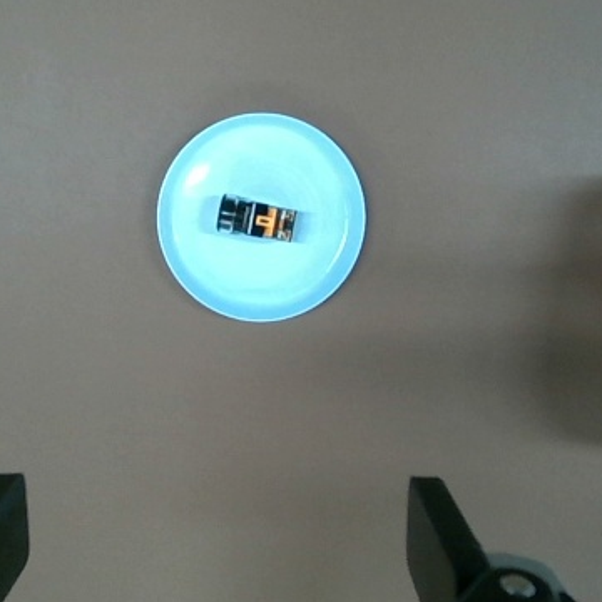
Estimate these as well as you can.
In the left-right direction, how far is the orange switch at column 261, row 218 from the fingers?
Answer:
right: 0.5 in
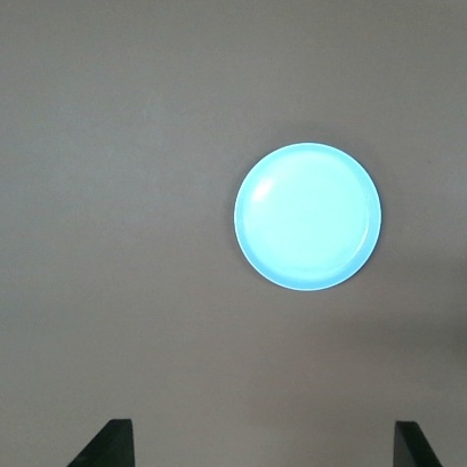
In the left-right direction, how far is the blue plate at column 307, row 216 from the fingers?
(A) right: 1.2 in (B) left: 1.2 in
Answer:
(A)
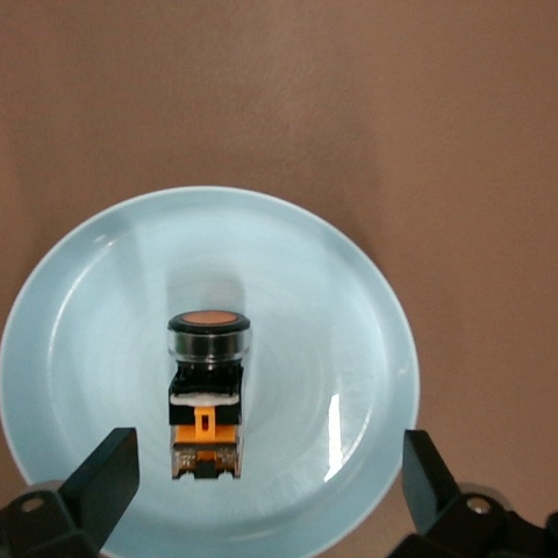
In the left-right direction, how far is the orange switch from the fingers?
(A) right: 1.0 in (B) left: 1.0 in
Answer:
(B)
